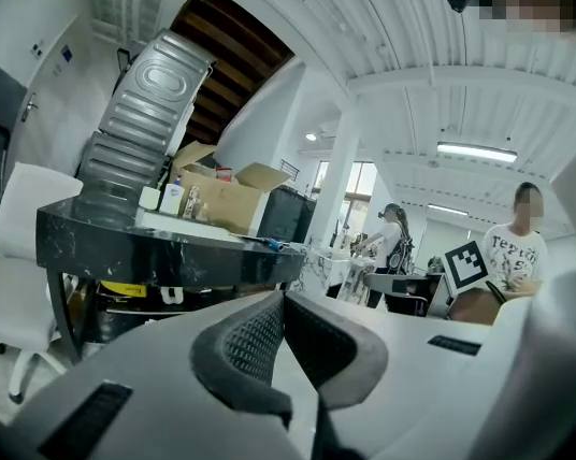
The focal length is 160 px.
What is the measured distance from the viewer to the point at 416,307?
20.6cm

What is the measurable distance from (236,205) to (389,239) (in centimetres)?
162.6

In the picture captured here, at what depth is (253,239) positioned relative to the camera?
2.764 feet

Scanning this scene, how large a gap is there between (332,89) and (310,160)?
2685 mm

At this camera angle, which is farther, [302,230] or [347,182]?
[302,230]

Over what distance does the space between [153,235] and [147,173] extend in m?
0.767

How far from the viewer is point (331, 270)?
4.114 feet

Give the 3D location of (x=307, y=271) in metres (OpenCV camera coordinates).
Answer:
(0.171, 0.357, 1.382)

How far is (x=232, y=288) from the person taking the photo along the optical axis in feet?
4.028

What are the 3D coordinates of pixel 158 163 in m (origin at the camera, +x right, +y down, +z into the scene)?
(-0.846, -0.417, 0.829)

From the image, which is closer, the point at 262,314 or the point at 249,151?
the point at 262,314

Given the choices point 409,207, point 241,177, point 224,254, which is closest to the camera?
point 224,254

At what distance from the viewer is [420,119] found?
1785 mm

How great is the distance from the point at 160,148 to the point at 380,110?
293.4 centimetres

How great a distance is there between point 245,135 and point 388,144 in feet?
9.384

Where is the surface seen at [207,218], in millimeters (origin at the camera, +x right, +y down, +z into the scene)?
(-469, -61, 889)

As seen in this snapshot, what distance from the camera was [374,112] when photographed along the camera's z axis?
207.9cm

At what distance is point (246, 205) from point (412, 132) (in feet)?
9.897

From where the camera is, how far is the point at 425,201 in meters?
4.536

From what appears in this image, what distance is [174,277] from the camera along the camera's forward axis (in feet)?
1.420

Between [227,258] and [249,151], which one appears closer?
[227,258]

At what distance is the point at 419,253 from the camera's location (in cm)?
520.8

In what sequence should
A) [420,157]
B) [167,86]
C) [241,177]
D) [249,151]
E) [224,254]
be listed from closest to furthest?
[224,254] → [167,86] → [241,177] → [249,151] → [420,157]
